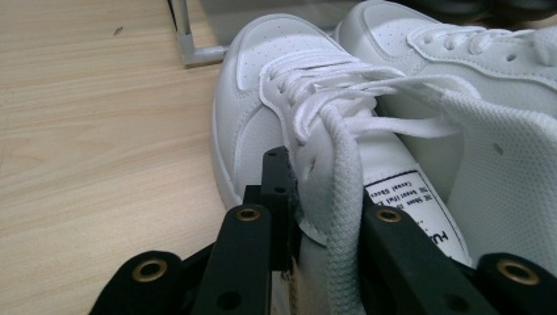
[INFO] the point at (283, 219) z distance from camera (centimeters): 8.2
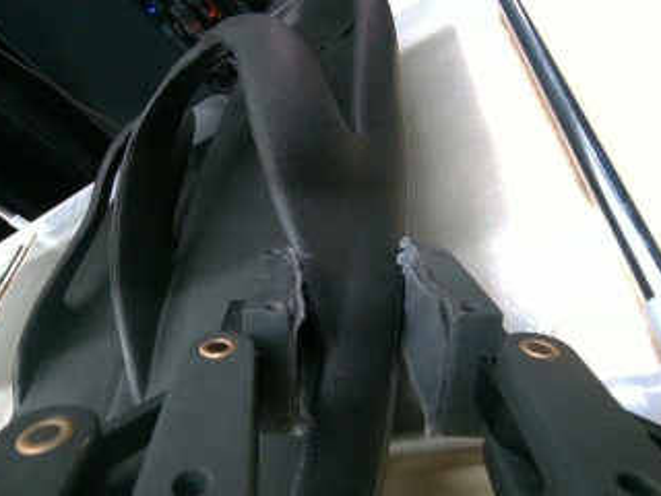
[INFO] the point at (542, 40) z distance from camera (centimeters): 18.5
